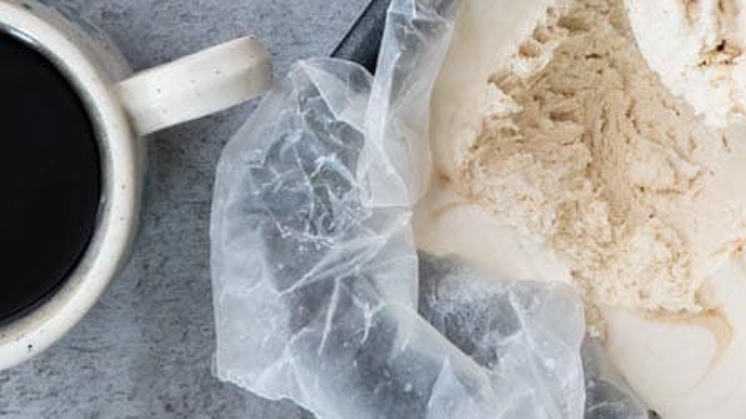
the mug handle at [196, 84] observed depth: 54.9 cm
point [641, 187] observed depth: 58.5 cm
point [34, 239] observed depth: 56.7 cm
